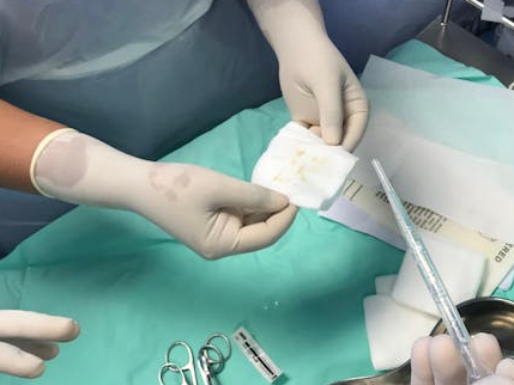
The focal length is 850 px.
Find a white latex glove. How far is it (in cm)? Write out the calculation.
Location: (163, 194)
Edge pixels: (34, 158), (285, 230)
Apparent span = sqrt((285 - 34)**2 + (230 - 158)**2) = 261 px
True span ~ 22.3 cm
Depth = focal length * true span / apparent span = 850 * 22.3 / 261 = 72.6 cm
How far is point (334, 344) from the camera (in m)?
0.783
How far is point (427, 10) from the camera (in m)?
1.064
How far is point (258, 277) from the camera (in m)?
0.821
